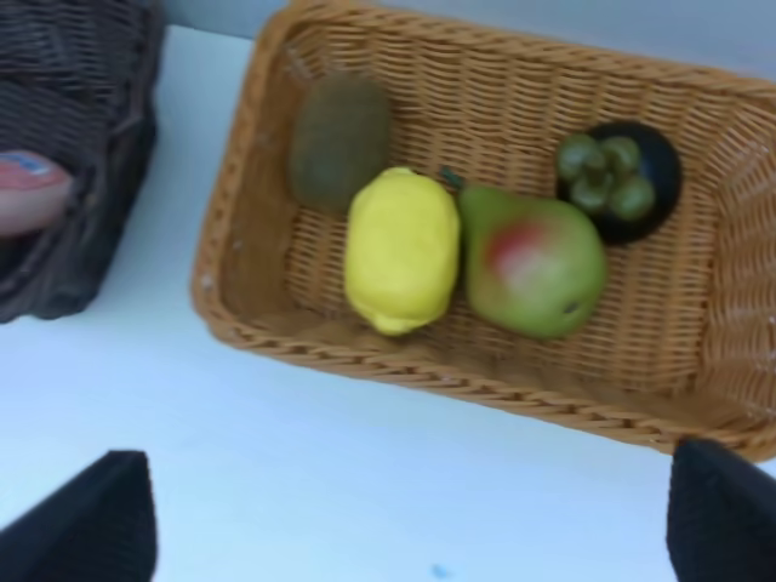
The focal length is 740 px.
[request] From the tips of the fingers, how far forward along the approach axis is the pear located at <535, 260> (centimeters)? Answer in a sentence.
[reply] The pear located at <535, 260> is 25 cm ahead.
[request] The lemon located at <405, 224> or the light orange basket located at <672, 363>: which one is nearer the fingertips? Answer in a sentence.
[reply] It would be the lemon.
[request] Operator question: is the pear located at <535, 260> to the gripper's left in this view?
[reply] no
